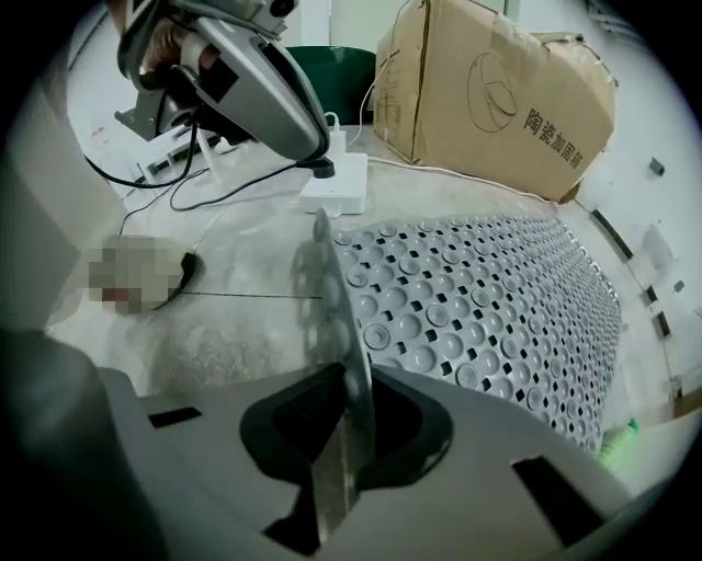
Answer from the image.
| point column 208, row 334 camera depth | 12.6 cm |
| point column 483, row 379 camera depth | 9.7 cm |
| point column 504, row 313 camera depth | 12.7 cm |
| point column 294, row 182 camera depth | 29.3 cm |
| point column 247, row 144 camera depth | 69.6 cm |
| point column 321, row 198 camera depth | 20.5 cm |
